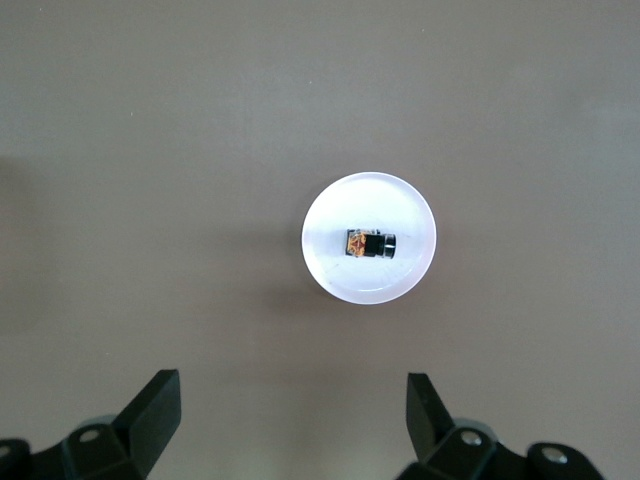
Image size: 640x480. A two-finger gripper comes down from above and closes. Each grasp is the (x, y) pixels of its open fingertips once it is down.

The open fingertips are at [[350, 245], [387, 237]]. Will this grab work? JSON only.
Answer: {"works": false, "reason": "too_narrow"}

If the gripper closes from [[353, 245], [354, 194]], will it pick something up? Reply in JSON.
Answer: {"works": false, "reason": "finger_hits_object"}

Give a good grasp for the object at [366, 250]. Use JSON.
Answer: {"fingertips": [[367, 259], [370, 222]]}

